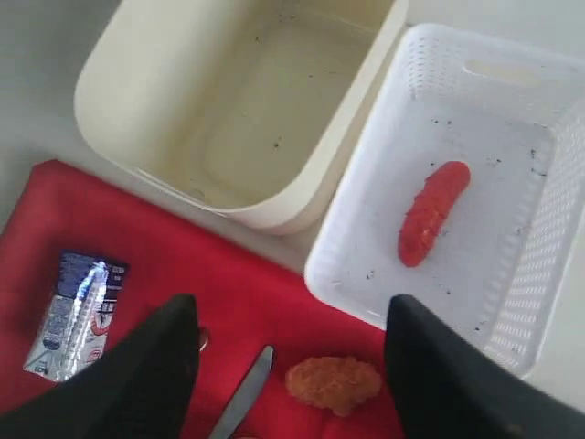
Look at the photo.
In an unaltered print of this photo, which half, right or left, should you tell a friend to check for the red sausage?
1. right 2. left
1. right
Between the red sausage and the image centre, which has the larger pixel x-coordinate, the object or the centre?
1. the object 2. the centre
1. the object
